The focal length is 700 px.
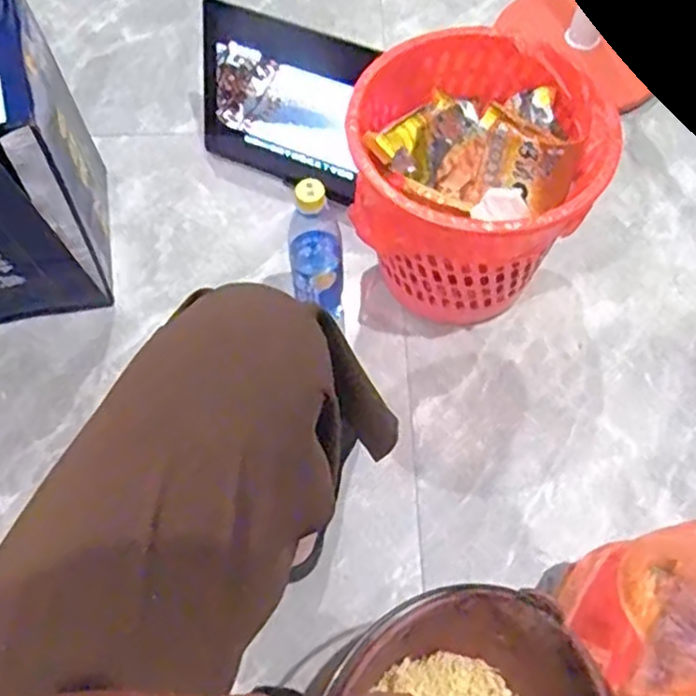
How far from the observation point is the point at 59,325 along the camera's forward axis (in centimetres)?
91.2

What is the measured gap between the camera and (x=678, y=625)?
56.8cm

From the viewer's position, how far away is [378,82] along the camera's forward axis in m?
0.771

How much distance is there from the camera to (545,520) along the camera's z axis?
796 millimetres

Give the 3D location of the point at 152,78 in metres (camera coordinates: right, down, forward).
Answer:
(-0.327, -0.450, 1.161)

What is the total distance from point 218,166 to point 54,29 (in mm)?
443

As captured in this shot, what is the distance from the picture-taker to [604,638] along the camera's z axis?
59.3 cm

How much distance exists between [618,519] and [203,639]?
0.582m

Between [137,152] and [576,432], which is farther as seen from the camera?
[137,152]

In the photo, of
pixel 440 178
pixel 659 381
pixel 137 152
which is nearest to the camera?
pixel 440 178

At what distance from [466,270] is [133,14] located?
2.840 feet

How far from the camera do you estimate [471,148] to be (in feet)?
2.501

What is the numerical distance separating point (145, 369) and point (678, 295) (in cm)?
80.2

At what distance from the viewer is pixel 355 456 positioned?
0.823 metres

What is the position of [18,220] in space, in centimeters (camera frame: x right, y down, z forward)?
(-36.0, -13.9, 76.0)

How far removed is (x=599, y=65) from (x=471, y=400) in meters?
0.614

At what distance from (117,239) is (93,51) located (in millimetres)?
422

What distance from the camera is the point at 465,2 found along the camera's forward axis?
122.7cm

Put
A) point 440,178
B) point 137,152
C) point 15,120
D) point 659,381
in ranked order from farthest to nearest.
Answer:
1. point 137,152
2. point 659,381
3. point 440,178
4. point 15,120

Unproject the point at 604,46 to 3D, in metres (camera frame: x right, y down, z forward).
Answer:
(0.409, -0.481, 1.111)

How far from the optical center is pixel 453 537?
79.0 centimetres

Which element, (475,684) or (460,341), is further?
(460,341)

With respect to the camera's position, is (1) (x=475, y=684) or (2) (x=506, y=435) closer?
(1) (x=475, y=684)
